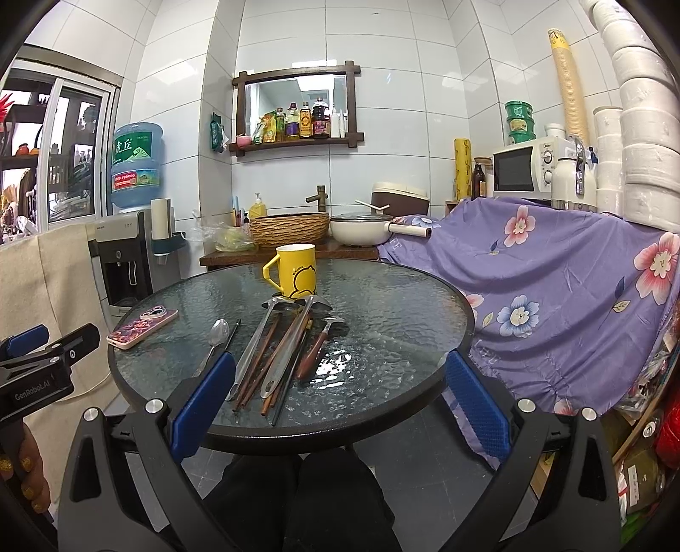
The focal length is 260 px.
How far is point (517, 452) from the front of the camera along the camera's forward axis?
0.149 ft

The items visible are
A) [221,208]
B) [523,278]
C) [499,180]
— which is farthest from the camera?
[221,208]

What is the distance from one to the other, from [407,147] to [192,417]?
160.4 cm

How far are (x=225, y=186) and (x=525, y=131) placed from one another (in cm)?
158.4

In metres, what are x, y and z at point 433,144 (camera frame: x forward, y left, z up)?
(1.374, -0.569, 0.784)

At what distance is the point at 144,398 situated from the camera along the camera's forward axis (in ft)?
0.736

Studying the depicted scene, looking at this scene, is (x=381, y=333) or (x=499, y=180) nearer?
(x=381, y=333)

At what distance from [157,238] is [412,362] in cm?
104.7

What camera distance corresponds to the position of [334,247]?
45.18 inches

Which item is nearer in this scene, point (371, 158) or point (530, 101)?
point (530, 101)

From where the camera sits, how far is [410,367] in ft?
1.006

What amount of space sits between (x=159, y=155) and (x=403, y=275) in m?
1.196

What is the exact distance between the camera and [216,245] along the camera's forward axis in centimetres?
117.2

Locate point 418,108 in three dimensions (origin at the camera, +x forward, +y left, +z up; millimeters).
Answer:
(1311, -485, 1013)

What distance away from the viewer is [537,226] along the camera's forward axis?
2.184 feet

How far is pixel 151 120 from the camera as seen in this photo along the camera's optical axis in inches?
36.50

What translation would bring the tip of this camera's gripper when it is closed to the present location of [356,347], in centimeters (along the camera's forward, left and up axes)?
(23.1, -2.3, -6.8)

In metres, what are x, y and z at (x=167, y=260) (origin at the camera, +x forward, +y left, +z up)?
(1.022, 0.792, 0.062)

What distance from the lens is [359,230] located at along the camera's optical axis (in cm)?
106.3

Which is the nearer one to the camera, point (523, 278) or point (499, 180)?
point (523, 278)

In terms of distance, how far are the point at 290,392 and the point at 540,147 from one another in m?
1.082

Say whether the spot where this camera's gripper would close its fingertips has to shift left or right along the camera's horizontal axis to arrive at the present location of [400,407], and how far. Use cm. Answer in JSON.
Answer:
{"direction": "right", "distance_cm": 6.1}

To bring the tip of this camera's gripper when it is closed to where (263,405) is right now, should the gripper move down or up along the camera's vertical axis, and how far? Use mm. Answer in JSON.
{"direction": "down", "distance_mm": 100}

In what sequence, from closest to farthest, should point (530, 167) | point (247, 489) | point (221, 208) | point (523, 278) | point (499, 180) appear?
point (247, 489) → point (523, 278) → point (530, 167) → point (499, 180) → point (221, 208)

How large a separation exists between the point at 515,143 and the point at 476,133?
1.480ft

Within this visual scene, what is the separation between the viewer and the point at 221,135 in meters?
1.110

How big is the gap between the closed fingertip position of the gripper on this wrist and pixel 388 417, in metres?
0.156
